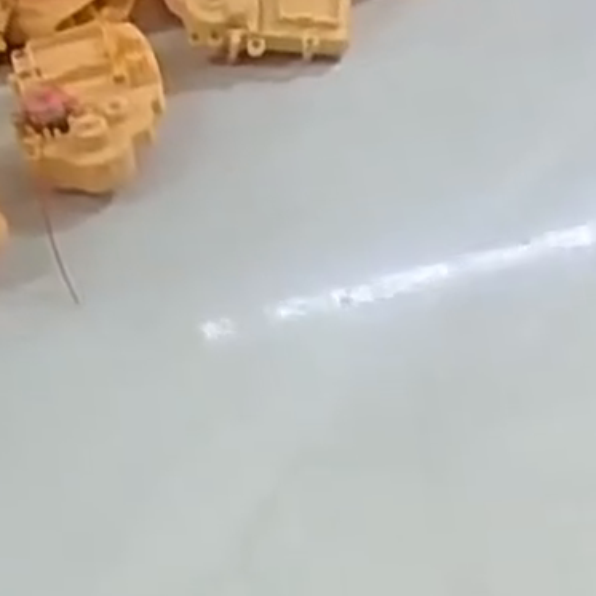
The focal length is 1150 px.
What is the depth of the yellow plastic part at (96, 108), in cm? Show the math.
Endpoints: (94, 20), (93, 195)
Actual size ≈ 8.6 cm
Size in the image = √((94 − 93)² + (195 − 20)²) = 175 px
Distance = focal length × actual size ÷ size in the image = 1150 × 8.6 ÷ 175 = 56.5 cm
